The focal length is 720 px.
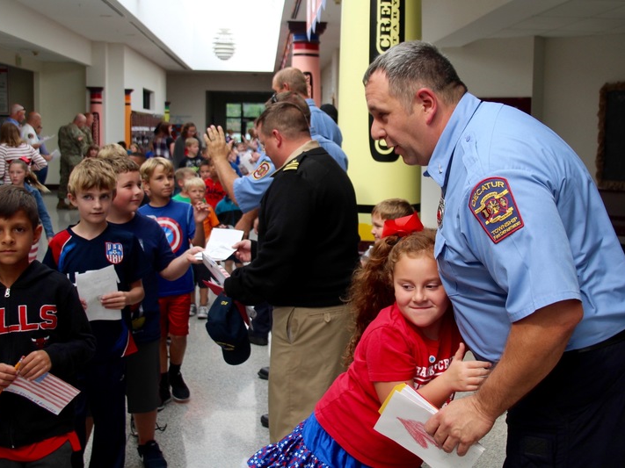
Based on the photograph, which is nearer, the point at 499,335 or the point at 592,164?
the point at 499,335

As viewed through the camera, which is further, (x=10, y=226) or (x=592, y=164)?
(x=592, y=164)

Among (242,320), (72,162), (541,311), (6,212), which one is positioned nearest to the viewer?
(541,311)

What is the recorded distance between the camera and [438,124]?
1.79 m

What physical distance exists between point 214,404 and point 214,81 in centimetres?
3101

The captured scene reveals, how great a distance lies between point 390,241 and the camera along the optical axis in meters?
2.16

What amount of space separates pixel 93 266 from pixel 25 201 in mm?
571

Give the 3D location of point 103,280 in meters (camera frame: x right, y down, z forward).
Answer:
(-0.85, 0.19, 2.92)

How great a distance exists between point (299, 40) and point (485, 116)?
43.0ft

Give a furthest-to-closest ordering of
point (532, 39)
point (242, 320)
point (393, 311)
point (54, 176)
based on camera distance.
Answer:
point (54, 176) → point (532, 39) → point (242, 320) → point (393, 311)

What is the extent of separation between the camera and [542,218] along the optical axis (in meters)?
1.47

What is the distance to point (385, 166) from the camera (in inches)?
197

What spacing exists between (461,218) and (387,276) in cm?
57

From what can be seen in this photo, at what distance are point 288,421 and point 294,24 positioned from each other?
12.7m

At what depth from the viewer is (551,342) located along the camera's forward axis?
148 cm

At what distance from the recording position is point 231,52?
2548cm

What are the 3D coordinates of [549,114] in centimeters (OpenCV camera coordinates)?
(323, -163, 978)

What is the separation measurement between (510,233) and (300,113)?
176 cm

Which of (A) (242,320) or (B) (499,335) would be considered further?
(A) (242,320)

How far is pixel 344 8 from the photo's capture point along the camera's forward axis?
201 inches

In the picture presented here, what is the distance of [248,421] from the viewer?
4214mm

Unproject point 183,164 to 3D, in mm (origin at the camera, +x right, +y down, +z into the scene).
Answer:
(-1847, -992, 10237)

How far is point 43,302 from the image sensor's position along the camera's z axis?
8.09 feet
